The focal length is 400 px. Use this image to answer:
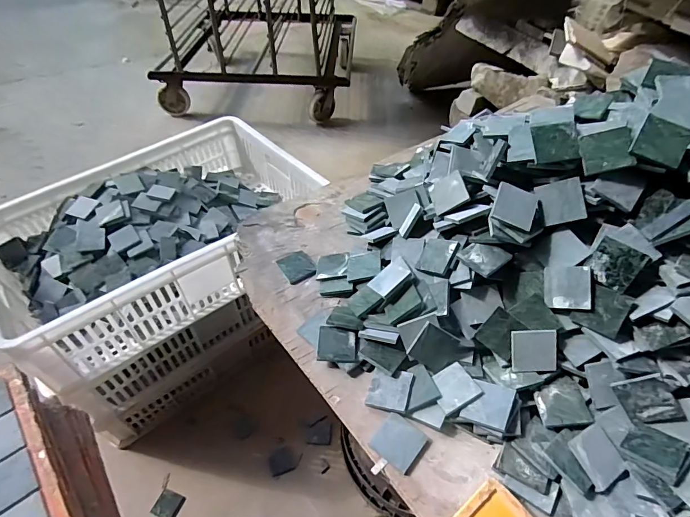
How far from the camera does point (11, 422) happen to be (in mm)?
441

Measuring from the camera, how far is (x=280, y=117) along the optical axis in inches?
74.26

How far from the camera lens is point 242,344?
3.306ft

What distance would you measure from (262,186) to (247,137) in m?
0.13

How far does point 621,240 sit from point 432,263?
21.3cm

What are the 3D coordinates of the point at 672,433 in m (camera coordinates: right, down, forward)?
(0.346, 0.185, 0.412)

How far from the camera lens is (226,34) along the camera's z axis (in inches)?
72.73

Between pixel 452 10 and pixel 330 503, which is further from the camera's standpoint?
pixel 452 10

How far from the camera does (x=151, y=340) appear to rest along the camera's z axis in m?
0.76

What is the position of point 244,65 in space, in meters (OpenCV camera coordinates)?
(-0.497, -0.952, 2.051)

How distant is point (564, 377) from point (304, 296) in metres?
0.35

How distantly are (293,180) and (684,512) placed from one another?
825 mm

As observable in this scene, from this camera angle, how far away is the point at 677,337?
417 millimetres

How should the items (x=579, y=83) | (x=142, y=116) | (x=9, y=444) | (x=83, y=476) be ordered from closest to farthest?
(x=9, y=444) < (x=83, y=476) < (x=579, y=83) < (x=142, y=116)

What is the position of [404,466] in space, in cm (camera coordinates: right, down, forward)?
(6.5, 22.5, 42.6)

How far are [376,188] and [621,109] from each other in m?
0.37

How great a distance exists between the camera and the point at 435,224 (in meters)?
0.56

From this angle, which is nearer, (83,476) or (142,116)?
(83,476)

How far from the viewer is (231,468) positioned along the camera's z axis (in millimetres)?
904

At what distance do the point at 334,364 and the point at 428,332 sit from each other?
0.415ft

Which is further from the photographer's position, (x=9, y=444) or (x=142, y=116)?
(x=142, y=116)

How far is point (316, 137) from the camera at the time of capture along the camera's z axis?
1.77m

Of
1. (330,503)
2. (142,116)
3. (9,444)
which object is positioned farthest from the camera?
(142,116)
